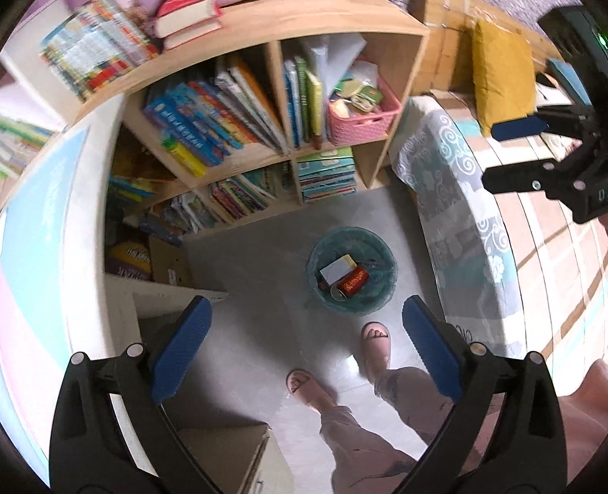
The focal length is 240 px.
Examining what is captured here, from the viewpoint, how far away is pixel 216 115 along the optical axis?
1.545ft

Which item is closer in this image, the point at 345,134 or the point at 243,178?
the point at 345,134

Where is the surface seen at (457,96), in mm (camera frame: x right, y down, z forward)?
(507, -489, 549)

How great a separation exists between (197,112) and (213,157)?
14.6 centimetres

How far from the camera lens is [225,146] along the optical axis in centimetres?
57.4

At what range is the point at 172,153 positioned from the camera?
1.532 ft

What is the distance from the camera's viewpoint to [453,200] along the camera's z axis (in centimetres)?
54.7

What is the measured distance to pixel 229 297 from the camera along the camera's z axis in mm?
897

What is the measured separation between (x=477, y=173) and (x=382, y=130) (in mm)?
283

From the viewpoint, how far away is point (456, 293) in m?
0.63

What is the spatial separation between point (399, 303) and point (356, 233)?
385 mm

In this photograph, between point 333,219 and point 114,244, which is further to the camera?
point 333,219

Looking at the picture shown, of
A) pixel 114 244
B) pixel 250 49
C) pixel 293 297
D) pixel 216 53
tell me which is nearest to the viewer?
pixel 216 53

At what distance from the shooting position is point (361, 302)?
0.71 m

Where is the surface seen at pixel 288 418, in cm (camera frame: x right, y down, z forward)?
(-6.3, 68.6, 77.4)

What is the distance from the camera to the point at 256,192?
2.775 ft

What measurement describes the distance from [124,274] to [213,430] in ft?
2.37

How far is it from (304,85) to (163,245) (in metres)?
0.67

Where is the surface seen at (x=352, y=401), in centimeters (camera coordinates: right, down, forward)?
(18.5, 60.9, 78.5)

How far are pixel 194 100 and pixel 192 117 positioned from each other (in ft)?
0.14

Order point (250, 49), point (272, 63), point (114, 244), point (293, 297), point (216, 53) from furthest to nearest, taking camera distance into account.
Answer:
1. point (293, 297)
2. point (114, 244)
3. point (250, 49)
4. point (272, 63)
5. point (216, 53)

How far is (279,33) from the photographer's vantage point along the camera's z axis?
25.2 centimetres

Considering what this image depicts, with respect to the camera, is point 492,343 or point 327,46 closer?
point 327,46
